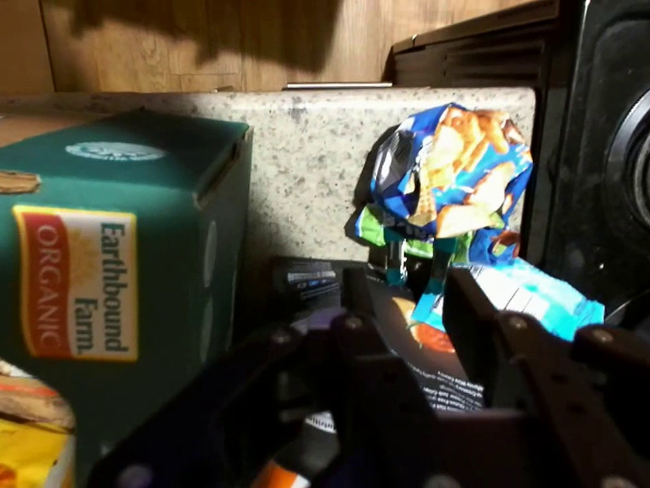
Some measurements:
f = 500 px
Input: The point at x=261, y=278 is how far from the camera? Measure in centimetres. Answer in a sentence.
Output: Measured from the camera, the point at x=261, y=278 is 53.4 cm away.
Input: Quick one: depth of the point at x=343, y=214? Measure in centimetres. Answer in a sentence.
Output: The point at x=343, y=214 sits 51.8 cm from the camera.
Input: From the camera, how far is the point at x=598, y=455? Measure in centimetres. Answer in a sentence.
Output: The estimated depth of the point at x=598, y=455 from the camera is 7.6 cm.
Input: Which of the point at x=361, y=23 or the point at x=288, y=285 is the shorter distance from the camera? Answer in a sentence.
Output: Weighing the point at x=361, y=23 against the point at x=288, y=285 for camera distance, the nearer is the point at x=288, y=285.
